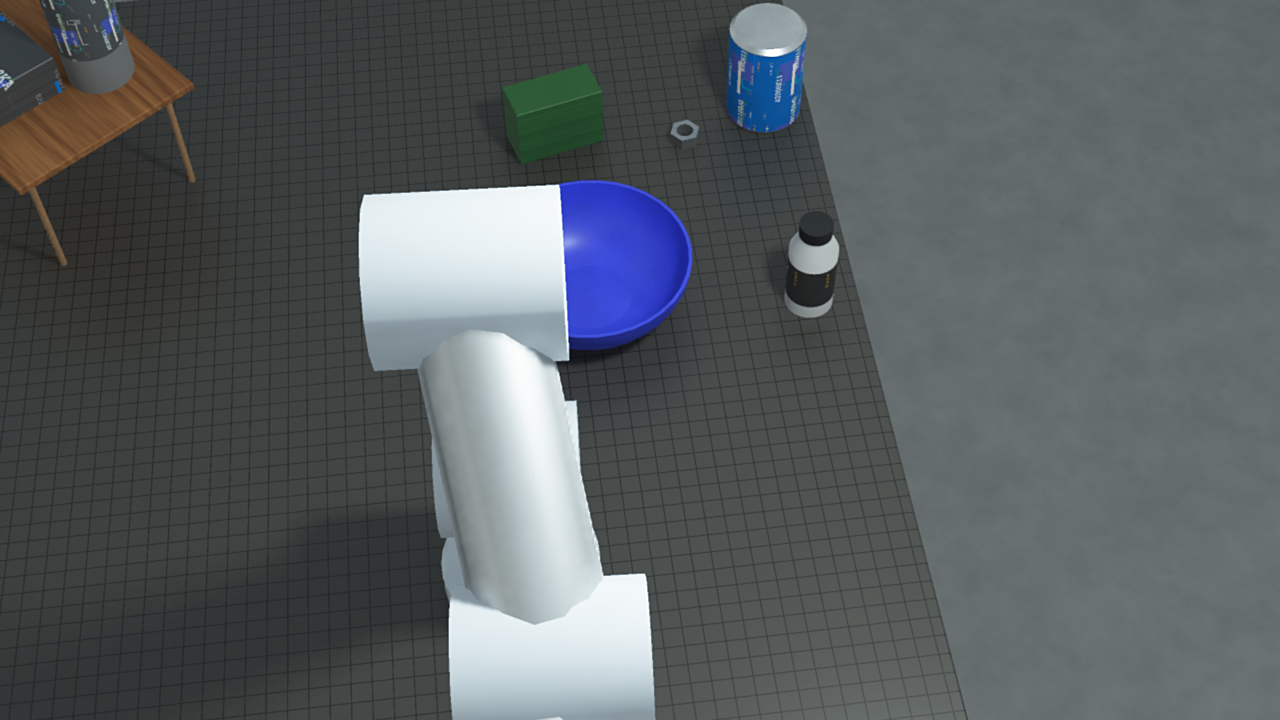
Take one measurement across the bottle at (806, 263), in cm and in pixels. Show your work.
Actual size ≈ 4.2 cm
Edges: (788, 261), (836, 267)
Size in the image = sqrt((836 - 788)^2 + (267 - 261)^2) = 48 px
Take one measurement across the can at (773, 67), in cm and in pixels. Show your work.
Actual size ≈ 7.2 cm
Edges: (728, 66), (803, 69)
Size in the image = sqrt((803 - 728)^2 + (69 - 66)^2) = 75 px
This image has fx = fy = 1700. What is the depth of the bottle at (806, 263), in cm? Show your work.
Distance = focal length * actual size / size in the image = 1700 * 4.2 / 48 = 148.8 cm
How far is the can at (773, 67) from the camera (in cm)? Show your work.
Distance = focal length * actual size / size in the image = 1700 * 7.2 / 75 = 163.2 cm
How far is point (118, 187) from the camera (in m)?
1.657
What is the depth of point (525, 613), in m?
0.889
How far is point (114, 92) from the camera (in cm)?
154.6
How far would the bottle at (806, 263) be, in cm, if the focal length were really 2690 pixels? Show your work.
Distance = focal length * actual size / size in the image = 2690 * 4.2 / 48 = 235.4 cm
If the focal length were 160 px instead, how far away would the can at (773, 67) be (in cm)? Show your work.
Distance = focal length * actual size / size in the image = 160 * 7.2 / 75 = 15.4 cm
